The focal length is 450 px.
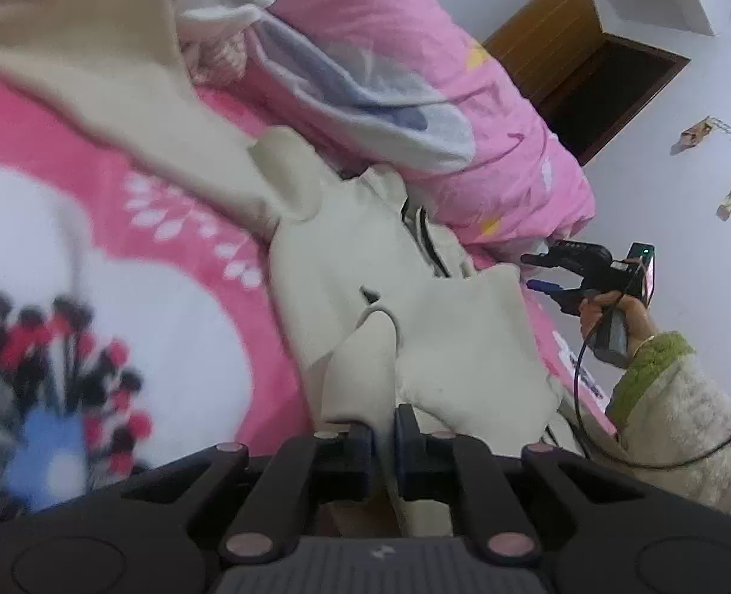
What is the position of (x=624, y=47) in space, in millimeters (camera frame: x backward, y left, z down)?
(-2188, -1636, -1622)

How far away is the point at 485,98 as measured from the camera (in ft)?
2.096

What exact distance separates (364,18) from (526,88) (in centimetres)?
235.4

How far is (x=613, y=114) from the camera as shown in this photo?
2.070 metres

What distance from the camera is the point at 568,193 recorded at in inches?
38.83

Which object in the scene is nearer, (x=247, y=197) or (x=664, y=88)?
(x=247, y=197)

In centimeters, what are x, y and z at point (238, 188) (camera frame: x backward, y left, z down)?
(-28.2, 8.4, -7.2)

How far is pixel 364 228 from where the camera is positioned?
447 mm

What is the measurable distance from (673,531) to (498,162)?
0.697m

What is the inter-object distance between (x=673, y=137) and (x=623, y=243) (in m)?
0.660

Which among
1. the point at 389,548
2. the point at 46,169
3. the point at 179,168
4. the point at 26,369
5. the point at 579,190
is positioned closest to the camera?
the point at 389,548

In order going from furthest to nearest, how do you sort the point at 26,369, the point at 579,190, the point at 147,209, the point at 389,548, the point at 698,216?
1. the point at 698,216
2. the point at 579,190
3. the point at 147,209
4. the point at 26,369
5. the point at 389,548

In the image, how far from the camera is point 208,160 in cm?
29.4

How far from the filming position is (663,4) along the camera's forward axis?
1948mm

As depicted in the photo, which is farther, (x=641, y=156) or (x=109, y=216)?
(x=641, y=156)

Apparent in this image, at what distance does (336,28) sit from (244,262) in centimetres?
38.1

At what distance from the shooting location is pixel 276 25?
464 mm

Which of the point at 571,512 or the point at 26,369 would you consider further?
the point at 26,369

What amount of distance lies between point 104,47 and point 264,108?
0.913 feet

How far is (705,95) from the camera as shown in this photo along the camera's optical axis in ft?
5.315

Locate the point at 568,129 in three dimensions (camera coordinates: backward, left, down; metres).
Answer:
(-2.301, -1.174, -0.992)

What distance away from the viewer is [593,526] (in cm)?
6.0

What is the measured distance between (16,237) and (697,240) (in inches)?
78.31
